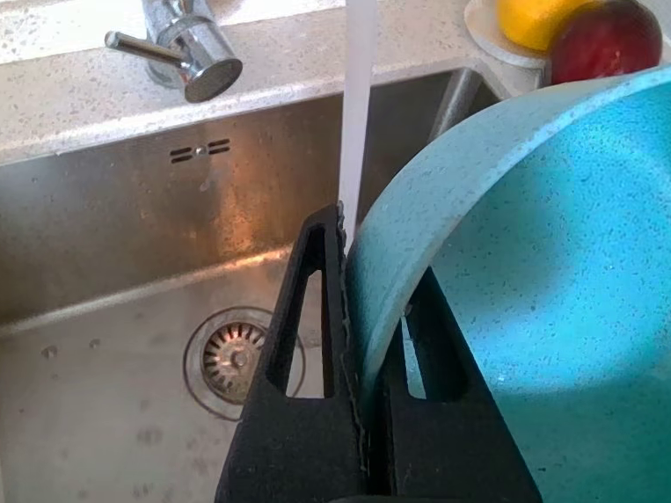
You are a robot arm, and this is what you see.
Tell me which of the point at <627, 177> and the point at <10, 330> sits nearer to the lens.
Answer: the point at <627, 177>
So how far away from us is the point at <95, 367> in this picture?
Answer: 51.7 centimetres
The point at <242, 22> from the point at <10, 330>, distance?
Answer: 35.9 centimetres
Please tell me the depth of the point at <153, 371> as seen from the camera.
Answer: 52.3 centimetres
